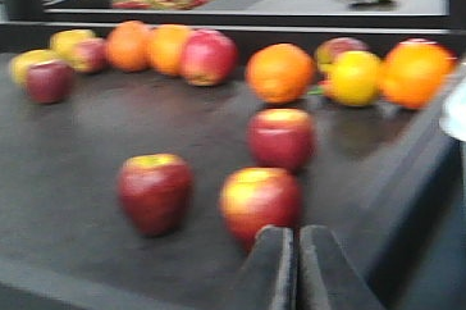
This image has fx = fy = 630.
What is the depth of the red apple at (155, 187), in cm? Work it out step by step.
Real size ≈ 8.2 cm
Edges: (155, 154), (155, 235)
Apparent size = 235 − 154 = 81 px
Distance = focal length × real size ÷ apparent size = 630 × 8.2 ÷ 81 = 63.8 cm
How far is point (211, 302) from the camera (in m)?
0.56
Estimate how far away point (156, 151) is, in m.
0.87
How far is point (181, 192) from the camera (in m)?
0.65
